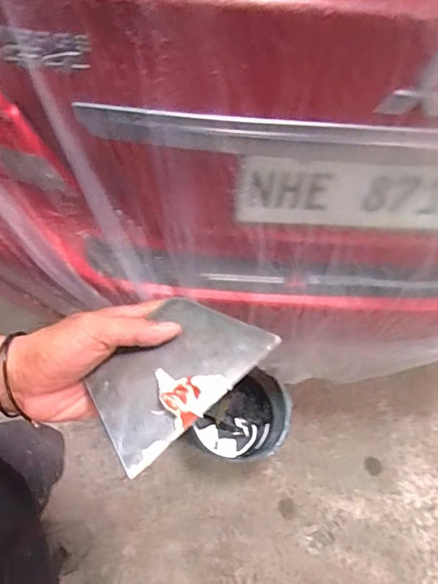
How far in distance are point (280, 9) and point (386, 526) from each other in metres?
1.344

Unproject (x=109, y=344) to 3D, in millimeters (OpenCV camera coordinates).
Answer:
(-85, 41, 359)

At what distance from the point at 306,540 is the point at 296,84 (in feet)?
3.942

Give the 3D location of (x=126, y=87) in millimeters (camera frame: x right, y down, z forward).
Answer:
(-116, -254, 596)

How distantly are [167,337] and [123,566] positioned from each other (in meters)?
1.150

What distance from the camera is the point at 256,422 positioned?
4.301ft

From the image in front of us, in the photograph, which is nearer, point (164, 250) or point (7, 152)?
point (7, 152)

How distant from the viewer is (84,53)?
0.575m

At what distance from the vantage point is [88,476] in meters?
1.332

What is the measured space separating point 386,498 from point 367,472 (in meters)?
0.086

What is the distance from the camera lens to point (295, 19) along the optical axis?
1.713 feet

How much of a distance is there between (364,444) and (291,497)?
0.284 metres

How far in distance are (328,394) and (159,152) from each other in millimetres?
1065

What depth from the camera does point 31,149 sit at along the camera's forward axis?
0.713m

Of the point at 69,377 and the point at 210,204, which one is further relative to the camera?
the point at 210,204

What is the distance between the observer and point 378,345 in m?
1.031

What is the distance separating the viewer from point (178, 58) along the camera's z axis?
560 millimetres

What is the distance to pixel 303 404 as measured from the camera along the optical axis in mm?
1480

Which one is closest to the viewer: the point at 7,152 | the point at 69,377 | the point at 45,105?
the point at 69,377

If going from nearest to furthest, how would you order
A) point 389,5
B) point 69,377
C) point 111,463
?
point 69,377 → point 389,5 → point 111,463

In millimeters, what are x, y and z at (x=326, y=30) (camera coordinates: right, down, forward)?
(113, -277, 527)

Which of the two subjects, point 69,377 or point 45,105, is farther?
point 45,105

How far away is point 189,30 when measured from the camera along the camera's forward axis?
54.2 cm
